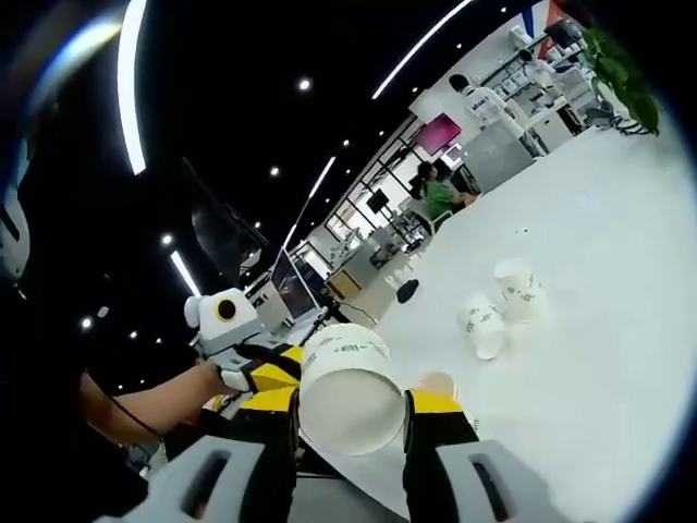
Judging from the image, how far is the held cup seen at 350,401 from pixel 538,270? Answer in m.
approximately 0.414 metres
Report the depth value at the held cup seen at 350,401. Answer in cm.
approximately 9.1 centimetres
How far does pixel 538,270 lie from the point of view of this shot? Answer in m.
approximately 0.313 metres
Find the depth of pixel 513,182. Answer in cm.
approximately 75.3 centimetres
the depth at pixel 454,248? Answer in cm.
approximately 74.8 centimetres
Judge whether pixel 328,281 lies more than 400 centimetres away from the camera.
yep
